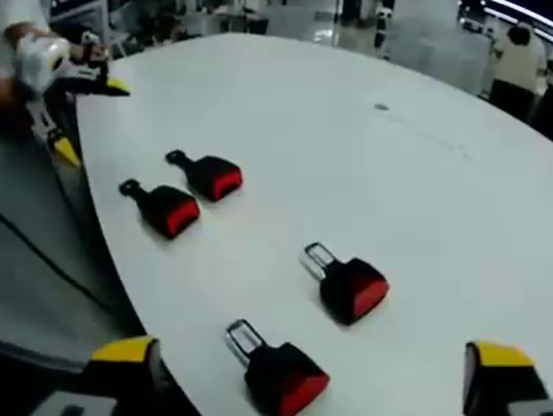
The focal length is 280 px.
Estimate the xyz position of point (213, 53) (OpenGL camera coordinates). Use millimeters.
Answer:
(-295, 699, -1111)

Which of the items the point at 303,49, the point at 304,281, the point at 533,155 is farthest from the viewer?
the point at 303,49

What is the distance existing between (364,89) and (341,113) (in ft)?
0.751

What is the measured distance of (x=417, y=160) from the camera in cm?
42.9

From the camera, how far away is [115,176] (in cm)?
39.7

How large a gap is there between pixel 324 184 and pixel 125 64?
141.9 centimetres

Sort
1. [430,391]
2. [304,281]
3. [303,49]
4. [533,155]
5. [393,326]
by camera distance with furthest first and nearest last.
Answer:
[303,49] → [533,155] → [304,281] → [393,326] → [430,391]

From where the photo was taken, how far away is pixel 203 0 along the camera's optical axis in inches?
154.95

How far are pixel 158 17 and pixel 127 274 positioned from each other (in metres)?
5.367

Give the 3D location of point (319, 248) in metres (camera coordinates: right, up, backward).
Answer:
(0.044, -0.041, -0.280)

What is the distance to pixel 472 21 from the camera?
2.626 meters

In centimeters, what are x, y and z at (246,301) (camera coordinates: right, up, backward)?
(-2.8, -8.5, -24.5)

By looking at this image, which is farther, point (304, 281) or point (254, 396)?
point (304, 281)

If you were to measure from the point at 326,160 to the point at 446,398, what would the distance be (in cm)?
35.1

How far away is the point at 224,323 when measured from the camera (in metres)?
0.227

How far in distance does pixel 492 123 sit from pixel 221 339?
89.6 centimetres

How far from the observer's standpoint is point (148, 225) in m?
0.316

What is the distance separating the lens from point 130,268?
0.269 metres

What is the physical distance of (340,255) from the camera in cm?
28.3

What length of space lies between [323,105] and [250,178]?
0.318 meters

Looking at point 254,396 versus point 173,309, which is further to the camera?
point 173,309

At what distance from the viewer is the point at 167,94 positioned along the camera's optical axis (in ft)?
2.229

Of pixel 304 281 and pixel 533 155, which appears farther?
pixel 533 155
